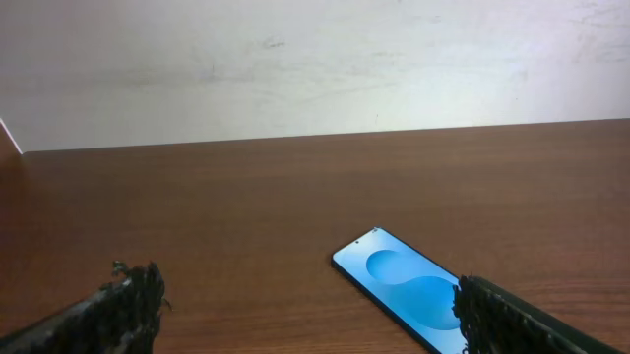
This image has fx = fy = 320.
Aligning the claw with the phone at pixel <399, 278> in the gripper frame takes 0.080m to the right and 0.149m down.
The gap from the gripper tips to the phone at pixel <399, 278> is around 0.233m.
